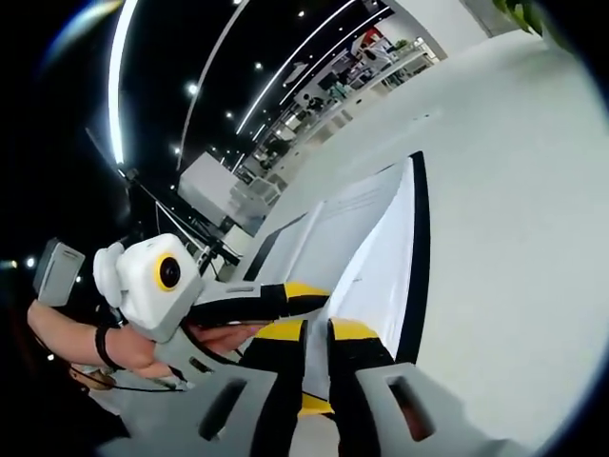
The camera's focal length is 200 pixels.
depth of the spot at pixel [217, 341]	168 mm
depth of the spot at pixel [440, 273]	126 mm
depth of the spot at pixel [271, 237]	557 mm
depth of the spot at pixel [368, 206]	251 mm
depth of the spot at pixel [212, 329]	164 mm
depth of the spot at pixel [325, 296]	178 mm
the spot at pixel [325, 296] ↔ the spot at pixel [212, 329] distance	118 mm
